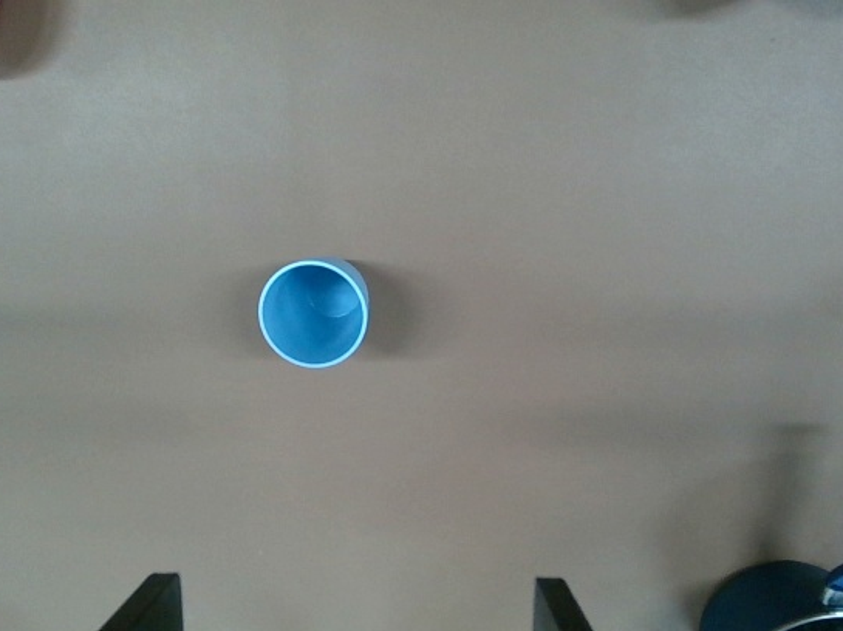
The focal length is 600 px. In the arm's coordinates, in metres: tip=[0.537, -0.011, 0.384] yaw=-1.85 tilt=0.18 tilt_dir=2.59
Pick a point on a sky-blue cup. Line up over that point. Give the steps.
Sky-blue cup: at (314, 300)
Going straight down, the gripper lands at: (407, 318)
Error right in the image ≈ -0.081 m
Error up in the image ≈ 0.017 m
Image right, in the arm's axes = (cos(yaw), sin(yaw)) = (cos(-1.85), sin(-1.85)) = (-0.276, -0.961)
Image up, in the arm's axes = (-sin(yaw), cos(yaw)) = (0.961, -0.276)
Move = error right × image right + error up × image up = -0.081 × (-0.276, -0.961) + 0.017 × (0.961, -0.276) = (0.039, 0.073) m
Target = tip + move = (0.537, -0.011) + (0.039, 0.073) = (0.576, 0.062) m
Length of the move = √(0.039² + 0.073²) = 0.083 m
Lined up before the move (within 0.02 m)? 0.083 ≥ 0.02, so no
